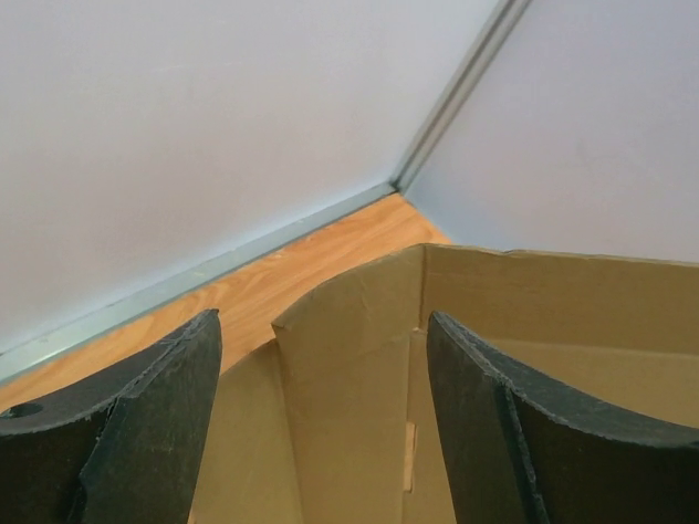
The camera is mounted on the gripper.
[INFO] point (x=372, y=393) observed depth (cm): 22.4
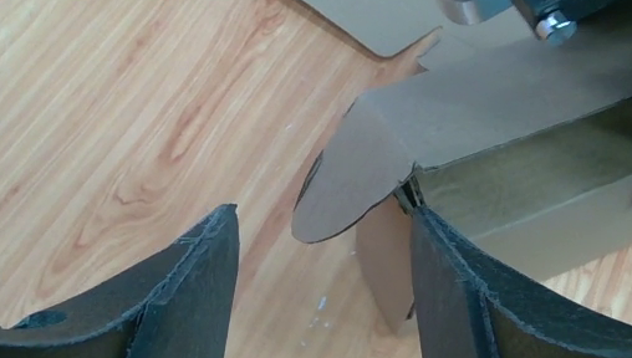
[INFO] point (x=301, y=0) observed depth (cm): 43.6
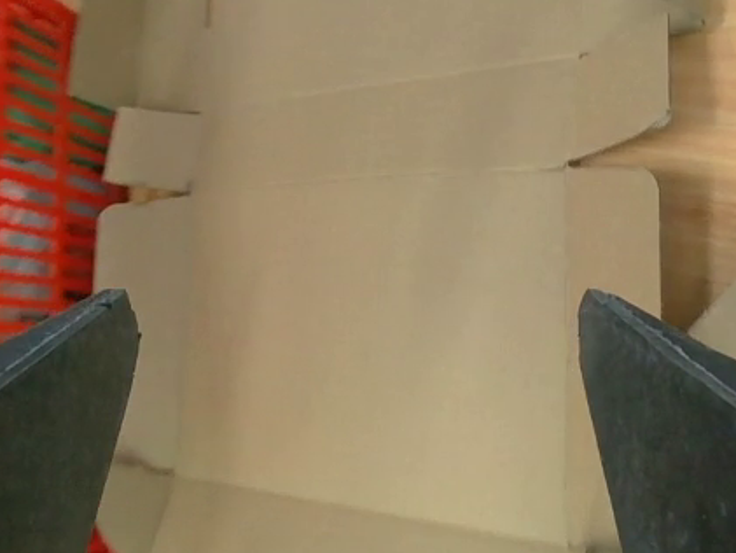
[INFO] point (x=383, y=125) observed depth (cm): 43.6
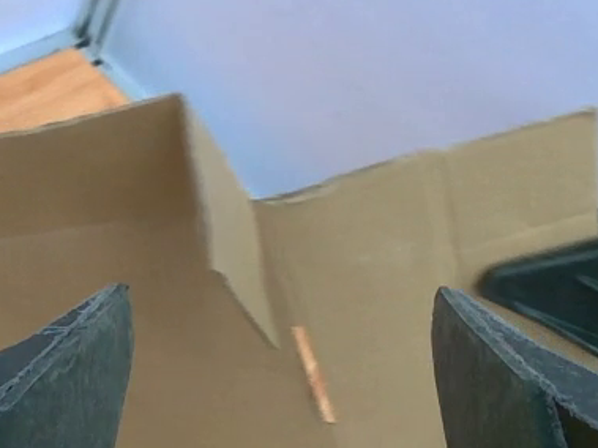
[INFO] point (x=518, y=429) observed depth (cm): 9.5
